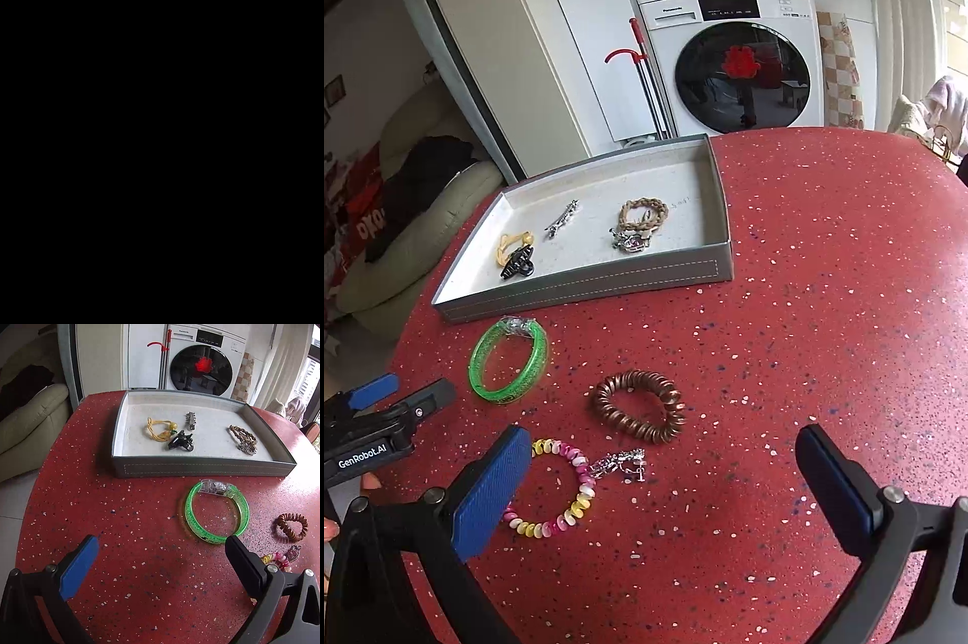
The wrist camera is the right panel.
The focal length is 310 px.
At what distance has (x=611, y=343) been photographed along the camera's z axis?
21.7 centimetres

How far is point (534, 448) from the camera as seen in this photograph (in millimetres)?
181

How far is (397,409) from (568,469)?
0.368 ft

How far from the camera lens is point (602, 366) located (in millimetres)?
208

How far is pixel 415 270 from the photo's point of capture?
85.9cm

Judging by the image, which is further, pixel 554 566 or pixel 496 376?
pixel 496 376

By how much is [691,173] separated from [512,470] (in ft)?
1.080

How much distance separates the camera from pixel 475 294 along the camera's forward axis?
246 mm

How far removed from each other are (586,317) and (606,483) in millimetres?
125

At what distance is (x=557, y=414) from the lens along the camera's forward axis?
0.196m

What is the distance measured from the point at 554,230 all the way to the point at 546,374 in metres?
0.167

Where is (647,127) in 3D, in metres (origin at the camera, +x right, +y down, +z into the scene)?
(-0.004, -0.791, 1.101)

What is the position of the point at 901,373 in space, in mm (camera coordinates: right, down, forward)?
(154, 29, 141)

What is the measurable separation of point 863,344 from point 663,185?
255 mm

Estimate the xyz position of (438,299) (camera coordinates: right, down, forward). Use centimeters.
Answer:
(-21.9, -2.7, 27.7)

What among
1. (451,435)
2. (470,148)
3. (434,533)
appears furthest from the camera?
(470,148)

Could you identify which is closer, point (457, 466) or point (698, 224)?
point (457, 466)

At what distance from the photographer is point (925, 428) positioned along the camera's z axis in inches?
4.64

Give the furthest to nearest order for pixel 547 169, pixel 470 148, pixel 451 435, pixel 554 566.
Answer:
1. pixel 470 148
2. pixel 547 169
3. pixel 451 435
4. pixel 554 566

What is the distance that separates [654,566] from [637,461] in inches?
2.37

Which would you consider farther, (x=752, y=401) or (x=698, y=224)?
(x=698, y=224)

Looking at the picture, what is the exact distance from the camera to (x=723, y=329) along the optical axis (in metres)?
0.198

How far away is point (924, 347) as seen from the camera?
143mm
